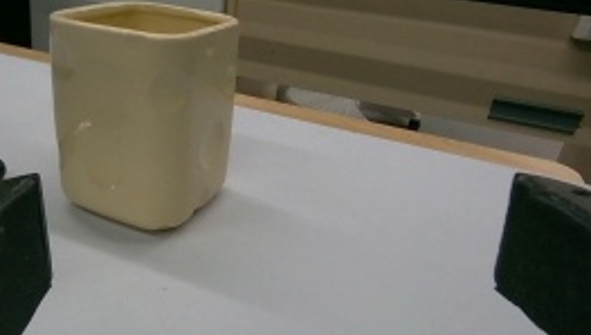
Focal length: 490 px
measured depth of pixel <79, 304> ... 20.7 cm
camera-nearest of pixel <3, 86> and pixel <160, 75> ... pixel <160, 75>
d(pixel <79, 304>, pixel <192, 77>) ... 11.6 cm
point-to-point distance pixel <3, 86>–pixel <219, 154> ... 28.2 cm
